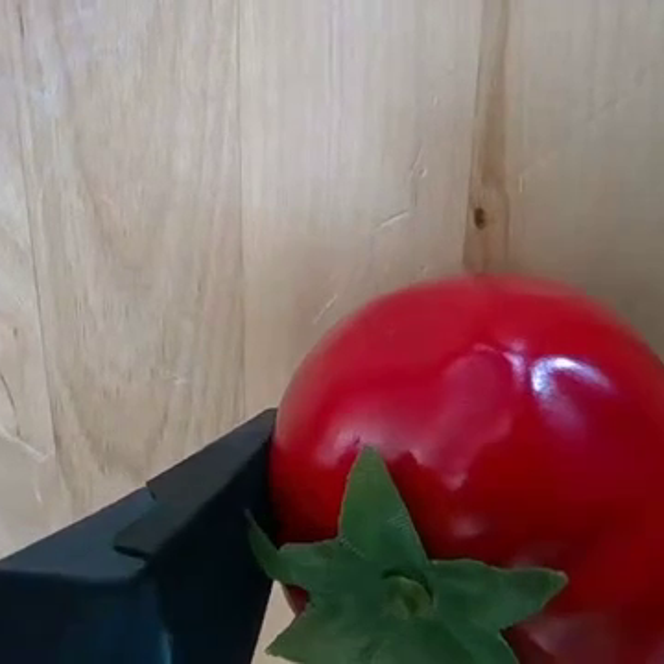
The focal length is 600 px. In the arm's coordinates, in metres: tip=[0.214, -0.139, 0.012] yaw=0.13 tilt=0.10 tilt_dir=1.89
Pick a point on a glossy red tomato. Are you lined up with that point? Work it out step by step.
Glossy red tomato: at (493, 460)
Where the gripper would land: (469, 442)
Gap right in the image ~ 0.001 m
Gap up in the image ~ 0.014 m (measured parallel to the ground, though from here the point appears below the landing spot)
Image right, in the arm's axes = (cos(yaw), sin(yaw)) = (cos(0.13), sin(0.13)) = (0.992, 0.130)
Image up, in the arm's axes = (-sin(yaw), cos(yaw)) = (-0.130, 0.992)
Move = gap right * image right + gap up * image up = 0.001 * (0.992, 0.130) + 0.014 * (-0.130, 0.992) = (-0.001, 0.014) m
New position = tip + move = (0.214, -0.139) + (-0.001, 0.014) = (0.213, -0.125) m
Length of the move = sqrt((-0.001)**2 + 0.014**2) = 0.014 m
Lined up (within 0.02 m)? 0.014 < 0.02, so yes
